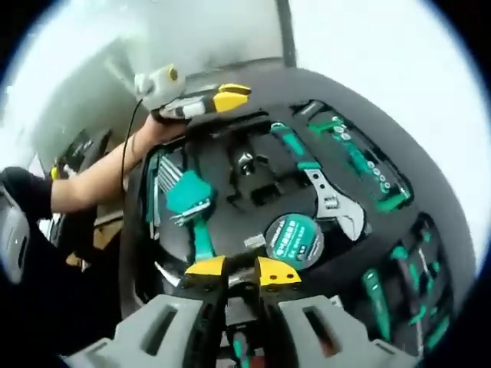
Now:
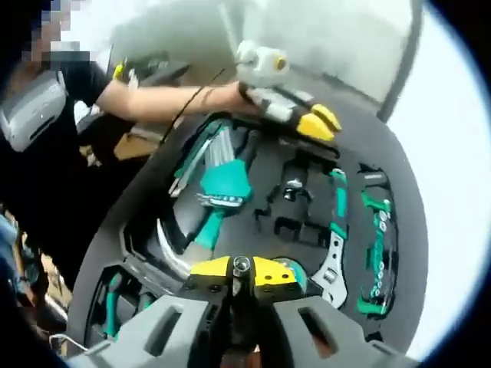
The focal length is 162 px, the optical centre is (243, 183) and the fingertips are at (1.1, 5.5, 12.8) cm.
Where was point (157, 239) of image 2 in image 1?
[166, 280]
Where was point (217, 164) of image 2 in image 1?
[172, 186]
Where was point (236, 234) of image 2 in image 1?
[225, 228]
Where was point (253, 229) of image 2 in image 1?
[237, 214]
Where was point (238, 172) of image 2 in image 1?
[192, 181]
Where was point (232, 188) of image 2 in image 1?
[195, 196]
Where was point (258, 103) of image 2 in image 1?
[175, 116]
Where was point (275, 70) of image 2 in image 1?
[171, 82]
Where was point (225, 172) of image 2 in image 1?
[181, 187]
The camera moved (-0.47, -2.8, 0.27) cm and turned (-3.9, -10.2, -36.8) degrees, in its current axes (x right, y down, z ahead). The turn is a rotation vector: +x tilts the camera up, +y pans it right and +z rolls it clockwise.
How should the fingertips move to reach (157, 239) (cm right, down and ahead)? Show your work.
Same point in image 1: (166, 280)
Lens distortion: too large to triangulate
Depth by eye: about 16.4 cm
Right of the camera: about -10.2 cm
Down from the camera: about 6.7 cm
Offset = (right, down, depth) - fingertips = (-10.2, 6.7, 16.4) - (1.1, 5.5, 12.8) = (-11.3, 1.2, 3.6) cm
Would closing now pinch that exact spot? no
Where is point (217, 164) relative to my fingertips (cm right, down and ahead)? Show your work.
Same point in image 1: (172, 186)
Lens distortion: too large to triangulate
Depth by eye: about 19.5 cm
Right of the camera = (x - centre x) * depth / focal length = (217 - 243) * 19.5 / 162 = -3.1 cm
Down from the camera = (y - centre y) * depth / focal length = (164 - 183) * 19.5 / 162 = -2.3 cm
Offset = (right, down, depth) - fingertips = (-3.1, -2.3, 19.5) - (1.1, 5.5, 12.8) = (-4.2, -7.8, 6.7) cm
Would closing now pinch that exact spot? no
